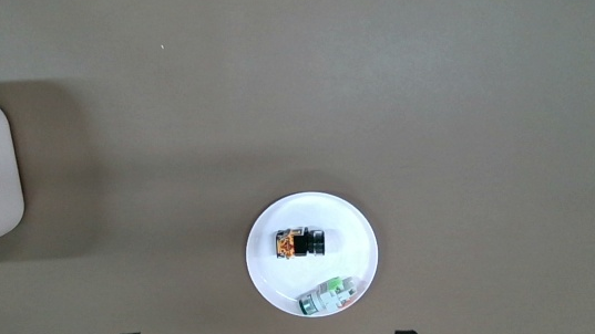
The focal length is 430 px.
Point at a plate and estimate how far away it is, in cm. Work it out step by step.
Position in the image: (283, 279)
Edge pixels: (246, 255), (377, 255)
Apparent size = 377 - 246 = 131 px
Real size ~ 18.5 cm
Depth = focal length * real size / apparent size = 430 * 18.5 / 131 = 60.7 cm
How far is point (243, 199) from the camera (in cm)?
61.0
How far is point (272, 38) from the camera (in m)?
0.567
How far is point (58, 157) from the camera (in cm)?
60.8
